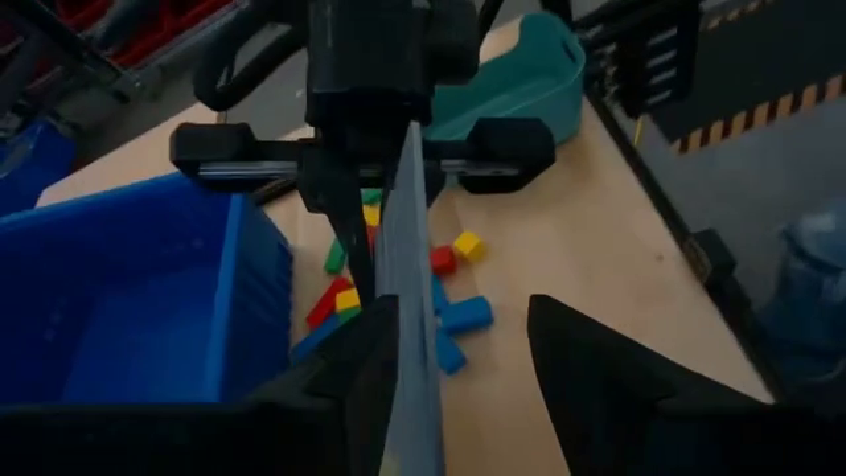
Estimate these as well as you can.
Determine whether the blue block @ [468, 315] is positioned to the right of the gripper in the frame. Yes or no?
Yes
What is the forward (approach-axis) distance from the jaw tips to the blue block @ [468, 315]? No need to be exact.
About 15 in
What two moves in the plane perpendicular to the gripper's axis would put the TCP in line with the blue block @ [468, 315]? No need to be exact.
Right by 2 in, down by 9 in
